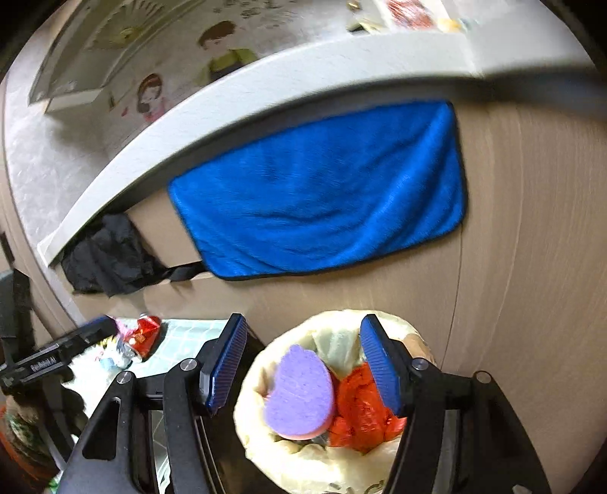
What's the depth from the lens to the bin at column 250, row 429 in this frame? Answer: I'd say 19 cm.
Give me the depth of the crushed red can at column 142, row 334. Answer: The depth is 35 cm.
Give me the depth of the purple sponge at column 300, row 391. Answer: It's about 21 cm away.
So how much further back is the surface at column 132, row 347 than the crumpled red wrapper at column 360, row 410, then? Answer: About 15 cm further away.
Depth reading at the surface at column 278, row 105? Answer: I'd estimate 19 cm.
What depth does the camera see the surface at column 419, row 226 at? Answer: Around 24 cm.
